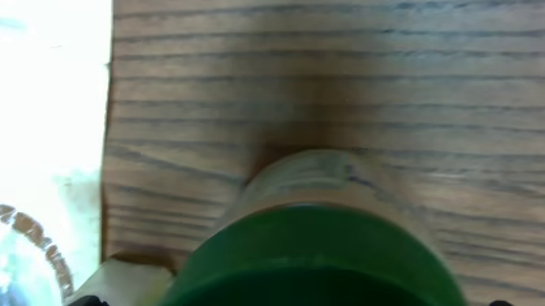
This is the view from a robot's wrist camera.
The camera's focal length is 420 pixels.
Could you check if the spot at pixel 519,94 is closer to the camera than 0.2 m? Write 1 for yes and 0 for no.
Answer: 1
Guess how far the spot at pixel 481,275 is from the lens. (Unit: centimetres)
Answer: 14.3
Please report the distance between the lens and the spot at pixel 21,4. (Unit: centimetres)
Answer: 14.2
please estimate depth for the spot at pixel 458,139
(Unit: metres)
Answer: 0.135
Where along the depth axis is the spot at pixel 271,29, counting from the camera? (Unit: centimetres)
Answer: 13.8
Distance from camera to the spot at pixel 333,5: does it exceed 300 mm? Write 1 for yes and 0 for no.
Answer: 0
